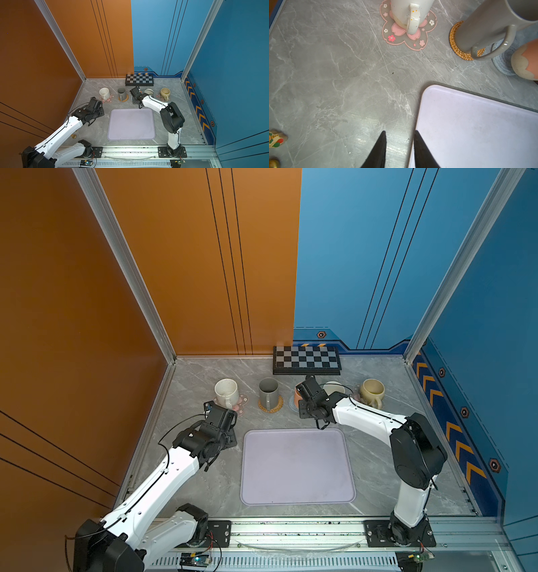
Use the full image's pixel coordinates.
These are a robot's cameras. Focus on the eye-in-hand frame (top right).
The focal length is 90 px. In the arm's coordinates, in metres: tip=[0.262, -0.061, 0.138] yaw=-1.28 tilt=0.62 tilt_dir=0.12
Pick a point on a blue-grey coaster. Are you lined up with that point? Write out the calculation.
Blue-grey coaster: at (502, 62)
Going straight down, the gripper lands at: (392, 114)
Offset right in the picture ≈ 0.304 m
Offset up in the picture ≈ 0.125 m
Picture right, in the arm's axes = (cos(yaw), sin(yaw)) = (cos(-1.28), sin(-1.28)) = (0.287, -0.958)
Picture up, in the arm's axes = (-sin(yaw), cos(yaw)) = (0.958, 0.287)
Move = offset right · picture right + offset up · picture up = 0.304 · (0.287, -0.958) + 0.125 · (0.958, 0.287) = (0.207, -0.255) m
Goal = tip + move = (0.262, -0.061) + (0.207, -0.255) = (0.469, -0.316) m
Length of the move = √(0.207² + (-0.255)²) = 0.328 m
Lined up (within 0.02 m)? 0.328 ≥ 0.02, so no
